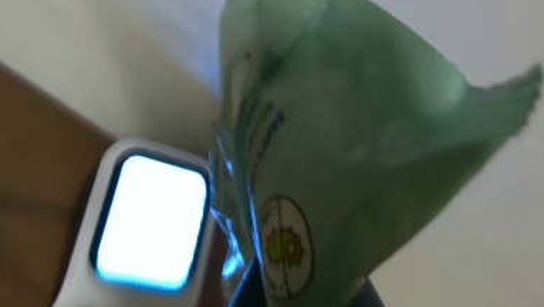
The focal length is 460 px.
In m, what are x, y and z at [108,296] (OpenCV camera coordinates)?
(-0.100, 0.087, 0.295)

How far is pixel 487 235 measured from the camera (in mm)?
400

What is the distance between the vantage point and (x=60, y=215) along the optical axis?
0.358m

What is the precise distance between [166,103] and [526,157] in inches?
11.06

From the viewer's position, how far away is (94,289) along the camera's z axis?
0.291 meters

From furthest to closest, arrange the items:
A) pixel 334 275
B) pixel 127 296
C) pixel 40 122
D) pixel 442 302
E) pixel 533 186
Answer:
pixel 442 302
pixel 40 122
pixel 533 186
pixel 127 296
pixel 334 275

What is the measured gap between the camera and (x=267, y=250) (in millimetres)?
76

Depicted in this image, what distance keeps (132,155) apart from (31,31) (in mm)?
140

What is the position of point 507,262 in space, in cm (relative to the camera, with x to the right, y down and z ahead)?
(21.7, 10.0, 41.7)

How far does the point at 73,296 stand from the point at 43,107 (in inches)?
6.79

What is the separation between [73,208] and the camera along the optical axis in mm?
366

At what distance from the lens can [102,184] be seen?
302 mm

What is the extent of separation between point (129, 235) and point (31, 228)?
0.292ft

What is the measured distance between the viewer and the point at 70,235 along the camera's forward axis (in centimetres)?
35.7

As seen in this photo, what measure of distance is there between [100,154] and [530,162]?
34.4 cm

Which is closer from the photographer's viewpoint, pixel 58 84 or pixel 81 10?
pixel 81 10

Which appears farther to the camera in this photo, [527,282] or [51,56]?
[527,282]

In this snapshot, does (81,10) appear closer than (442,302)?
Yes

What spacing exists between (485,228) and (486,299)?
11.5cm

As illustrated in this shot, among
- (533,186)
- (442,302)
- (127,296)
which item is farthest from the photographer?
(442,302)

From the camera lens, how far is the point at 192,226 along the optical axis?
33.1 centimetres

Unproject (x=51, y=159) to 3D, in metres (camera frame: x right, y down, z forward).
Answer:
(-0.172, 0.004, 0.372)

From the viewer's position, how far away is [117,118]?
0.402 m
